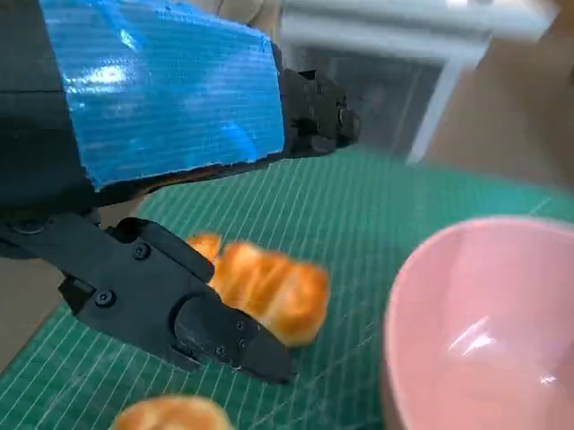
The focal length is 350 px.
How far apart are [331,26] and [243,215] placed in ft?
2.526

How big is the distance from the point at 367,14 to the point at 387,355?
36.57 inches

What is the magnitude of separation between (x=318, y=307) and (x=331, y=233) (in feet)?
0.335

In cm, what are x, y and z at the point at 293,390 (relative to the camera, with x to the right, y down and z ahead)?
(0.5, 11.1, 22.4)

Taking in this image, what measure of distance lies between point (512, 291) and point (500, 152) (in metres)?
1.829

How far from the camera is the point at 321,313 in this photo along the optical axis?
0.241m

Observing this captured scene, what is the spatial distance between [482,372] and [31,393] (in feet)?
0.941

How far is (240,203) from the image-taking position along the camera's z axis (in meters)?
0.343

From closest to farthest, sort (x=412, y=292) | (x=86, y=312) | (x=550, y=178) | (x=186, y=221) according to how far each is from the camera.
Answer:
(x=86, y=312) < (x=412, y=292) < (x=186, y=221) < (x=550, y=178)

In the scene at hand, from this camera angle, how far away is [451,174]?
41.5 centimetres

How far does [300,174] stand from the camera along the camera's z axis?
0.387 meters

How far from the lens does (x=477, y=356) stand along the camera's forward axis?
243 millimetres

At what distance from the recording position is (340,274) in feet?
0.963

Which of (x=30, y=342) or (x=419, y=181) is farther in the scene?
(x=419, y=181)

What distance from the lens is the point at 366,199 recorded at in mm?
367

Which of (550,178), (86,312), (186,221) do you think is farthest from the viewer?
(550,178)

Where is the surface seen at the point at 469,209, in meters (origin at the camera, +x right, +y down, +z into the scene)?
(0.195, -0.008, 0.371)

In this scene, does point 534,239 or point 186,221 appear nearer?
point 534,239

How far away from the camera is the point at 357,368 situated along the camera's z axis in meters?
0.238

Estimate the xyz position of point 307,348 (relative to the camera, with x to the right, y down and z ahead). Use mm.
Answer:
(15, 91, 245)

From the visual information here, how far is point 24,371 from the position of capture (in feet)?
0.709

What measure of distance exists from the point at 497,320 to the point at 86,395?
271mm
